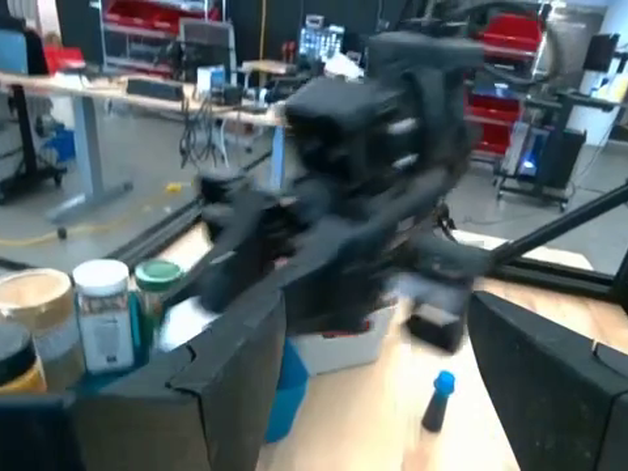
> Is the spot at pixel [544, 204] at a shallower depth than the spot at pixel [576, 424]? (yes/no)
No.
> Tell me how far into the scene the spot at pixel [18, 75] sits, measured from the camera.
2.22 m.
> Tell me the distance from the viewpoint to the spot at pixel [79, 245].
2.32 m.
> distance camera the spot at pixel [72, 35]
4.58 m.
